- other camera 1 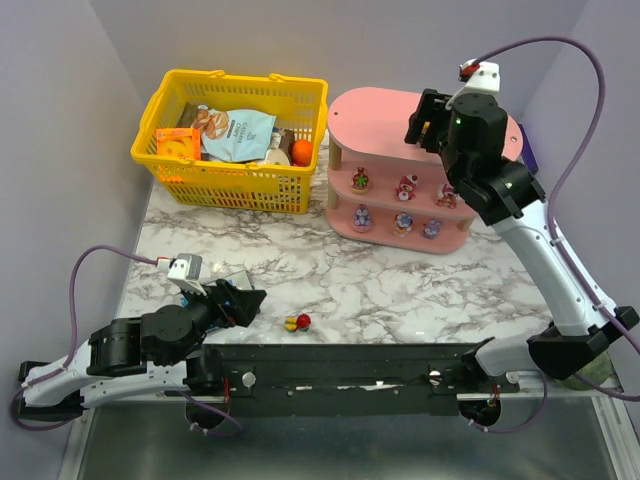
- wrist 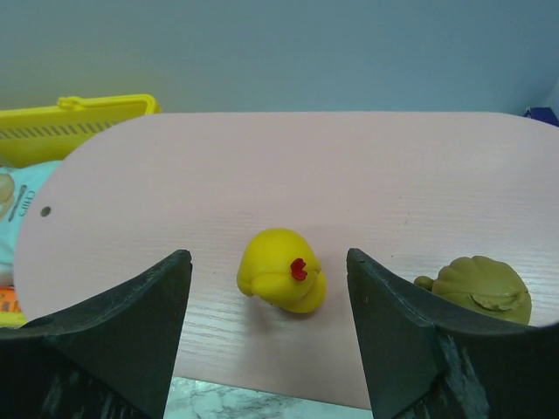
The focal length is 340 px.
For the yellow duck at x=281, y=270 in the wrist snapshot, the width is 33 mm.
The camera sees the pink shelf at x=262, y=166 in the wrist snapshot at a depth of 230 mm.
